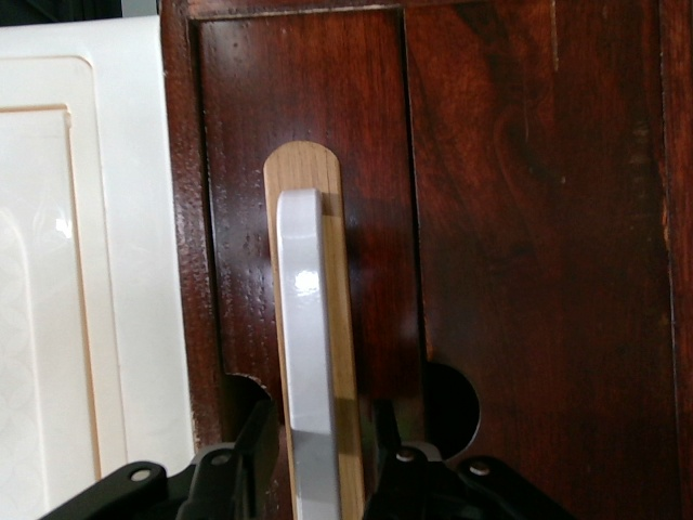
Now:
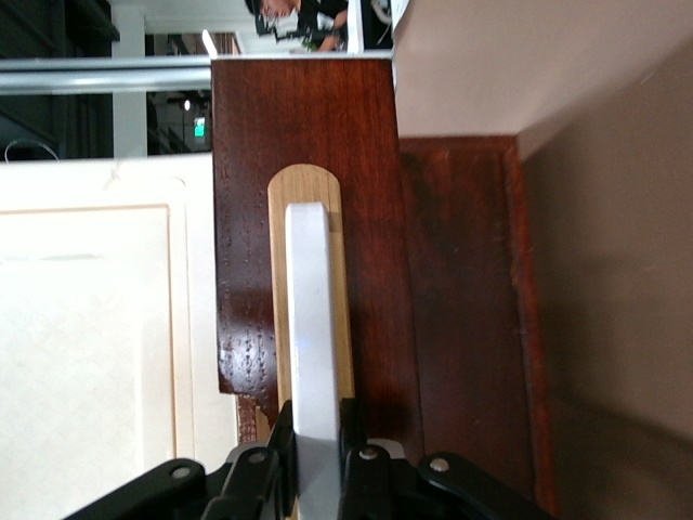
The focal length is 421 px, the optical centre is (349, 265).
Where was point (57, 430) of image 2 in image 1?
out of view
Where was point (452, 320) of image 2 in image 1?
[551, 300]
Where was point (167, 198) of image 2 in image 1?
[63, 95]
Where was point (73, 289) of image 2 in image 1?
out of view
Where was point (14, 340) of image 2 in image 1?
out of view
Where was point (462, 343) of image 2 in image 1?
[568, 340]
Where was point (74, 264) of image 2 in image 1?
out of view
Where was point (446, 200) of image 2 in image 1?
[549, 90]
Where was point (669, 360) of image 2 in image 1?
out of view
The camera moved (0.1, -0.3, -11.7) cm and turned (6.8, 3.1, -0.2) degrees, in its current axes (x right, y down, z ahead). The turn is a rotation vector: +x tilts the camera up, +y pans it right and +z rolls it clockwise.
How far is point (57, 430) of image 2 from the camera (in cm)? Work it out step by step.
Same point in image 1: out of view, so can't triangulate
Estimated depth ≈ 26.8 cm
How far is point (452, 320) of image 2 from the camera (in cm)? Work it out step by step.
Same point in image 1: (551, 300)
Lens distortion: small
Corrected for the turn = (551, 300) rotated by (-6.8, -3.1, 0.2) degrees = (527, 350)
Parallax in x = 527 − 452 = 75 px
Pixels from centre = 527 − 349 = 178 px
Depth = (focal length × move right − pixels from centre × move ahead) / parallax = (421 × 0.1 − 178 × (-11.7)) / 75 = (42.1 − (-2082.6)) / 75 = 2124.7 / 75 = 28.3 cm
